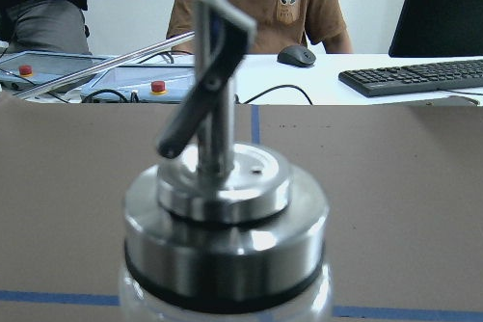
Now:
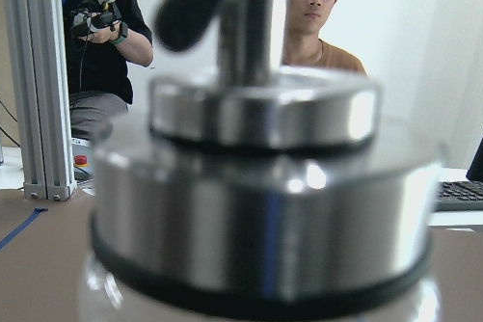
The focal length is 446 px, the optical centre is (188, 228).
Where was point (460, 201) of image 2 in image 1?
[403, 85]
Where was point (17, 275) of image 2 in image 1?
out of view
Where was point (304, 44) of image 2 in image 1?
out of view
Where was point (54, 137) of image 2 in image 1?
out of view
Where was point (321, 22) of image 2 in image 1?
out of view
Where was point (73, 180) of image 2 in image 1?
out of view
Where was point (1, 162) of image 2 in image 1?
out of view
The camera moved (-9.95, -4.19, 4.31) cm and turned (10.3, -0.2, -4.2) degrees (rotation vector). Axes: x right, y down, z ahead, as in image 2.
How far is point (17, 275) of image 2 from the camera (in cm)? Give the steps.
Match in image 1: out of view, so can't triangulate
Depth ≈ 45.2 cm
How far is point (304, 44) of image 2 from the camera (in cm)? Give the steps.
Match in image 1: out of view, so can't triangulate
Depth ≈ 141.3 cm
